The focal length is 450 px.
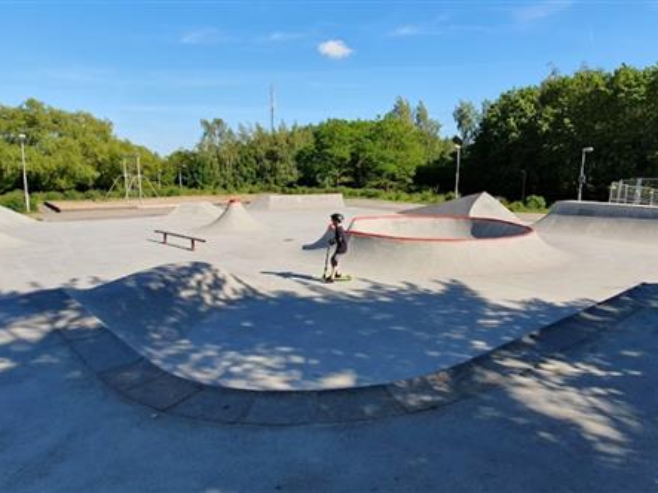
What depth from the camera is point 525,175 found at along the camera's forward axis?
4307 cm

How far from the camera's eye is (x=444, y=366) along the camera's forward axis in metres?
5.27

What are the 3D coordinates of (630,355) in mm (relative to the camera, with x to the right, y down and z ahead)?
(3572, 1293, 5096)

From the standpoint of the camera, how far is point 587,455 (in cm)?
333

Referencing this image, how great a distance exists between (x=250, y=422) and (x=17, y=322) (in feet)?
15.2

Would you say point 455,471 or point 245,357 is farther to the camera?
point 245,357

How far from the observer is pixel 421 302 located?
821 cm

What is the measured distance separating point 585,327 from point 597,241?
38.2 feet

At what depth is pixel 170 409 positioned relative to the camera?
4.38 meters

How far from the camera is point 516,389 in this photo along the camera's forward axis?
4.46 m

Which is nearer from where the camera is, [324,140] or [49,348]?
[49,348]

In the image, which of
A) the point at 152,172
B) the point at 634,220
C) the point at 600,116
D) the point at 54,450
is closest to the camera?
the point at 54,450

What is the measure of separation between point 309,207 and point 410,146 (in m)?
23.6

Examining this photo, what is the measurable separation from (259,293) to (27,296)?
3.94 metres

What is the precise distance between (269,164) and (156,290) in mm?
51436

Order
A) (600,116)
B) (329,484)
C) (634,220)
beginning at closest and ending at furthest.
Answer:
1. (329,484)
2. (634,220)
3. (600,116)

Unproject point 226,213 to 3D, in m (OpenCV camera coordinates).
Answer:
(-4.48, -1.47, 19.89)

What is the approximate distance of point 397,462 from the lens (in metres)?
3.38

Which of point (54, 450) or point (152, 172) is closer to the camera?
point (54, 450)

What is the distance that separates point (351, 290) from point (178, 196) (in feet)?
138

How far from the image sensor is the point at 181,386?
482 cm

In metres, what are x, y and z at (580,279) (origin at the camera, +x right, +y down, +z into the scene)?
(5.76, 0.77, 9.94)

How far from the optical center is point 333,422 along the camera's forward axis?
4038mm
